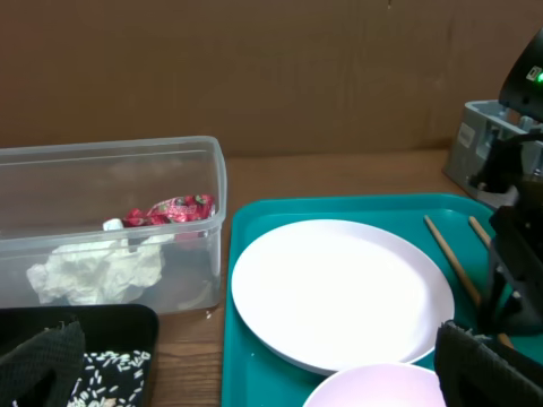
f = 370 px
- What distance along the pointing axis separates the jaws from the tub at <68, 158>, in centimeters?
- 31.6 cm
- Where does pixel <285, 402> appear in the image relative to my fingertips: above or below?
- Below
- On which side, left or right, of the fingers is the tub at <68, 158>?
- Left
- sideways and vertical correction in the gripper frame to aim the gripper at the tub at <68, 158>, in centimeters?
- 21.5 cm to the left, then 6.0 cm down
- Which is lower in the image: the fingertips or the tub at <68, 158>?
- The fingertips
